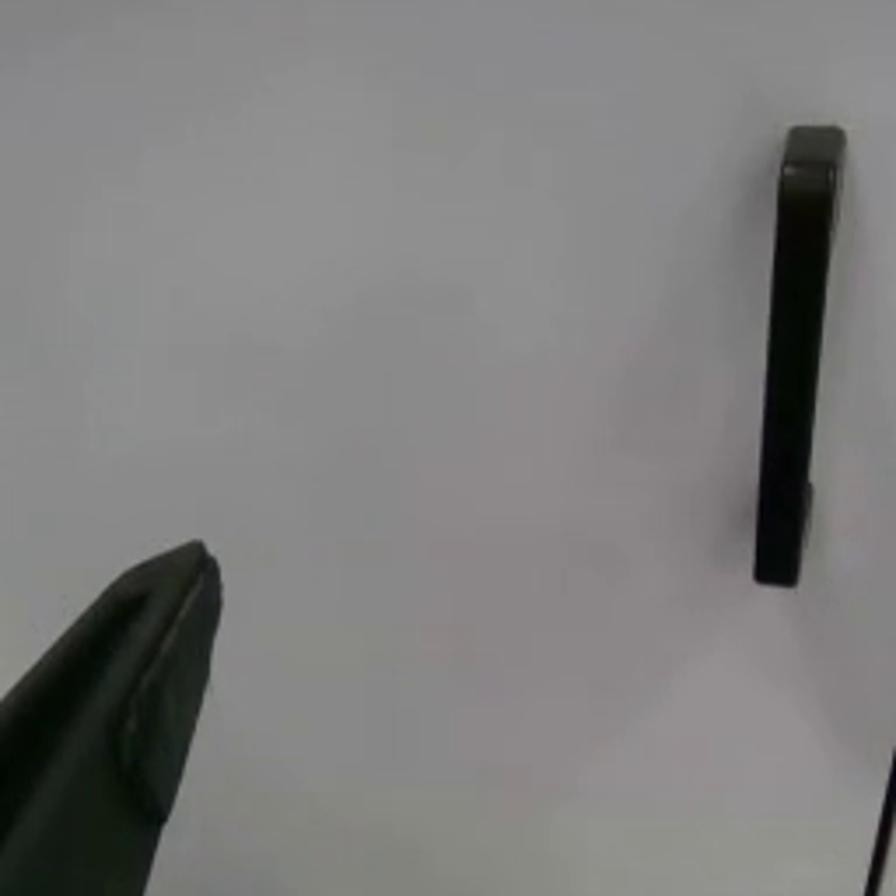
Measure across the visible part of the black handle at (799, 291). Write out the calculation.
True span ≈ 10.0 cm
Edges: (771, 582), (815, 129)
Span in the image = √((815 − 771)² + (582 − 129)²) = 455 px
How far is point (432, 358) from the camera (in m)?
0.28
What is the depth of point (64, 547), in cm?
35.6
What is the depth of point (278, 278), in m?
0.28
